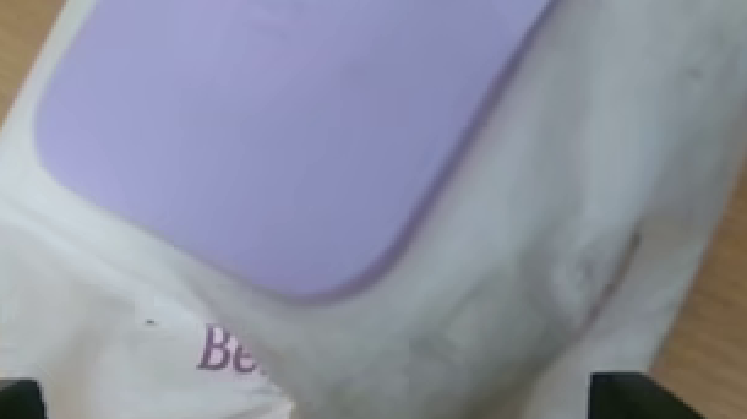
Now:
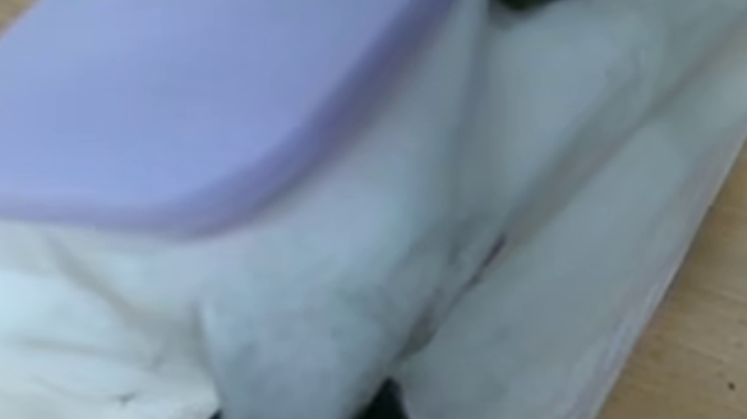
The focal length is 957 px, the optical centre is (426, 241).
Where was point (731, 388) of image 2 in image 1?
out of view
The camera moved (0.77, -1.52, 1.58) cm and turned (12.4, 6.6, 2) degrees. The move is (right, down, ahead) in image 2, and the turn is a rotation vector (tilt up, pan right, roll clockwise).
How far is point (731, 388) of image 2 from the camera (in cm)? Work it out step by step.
Match in image 1: out of view, so can't triangulate
Depth ≈ 18.2 cm
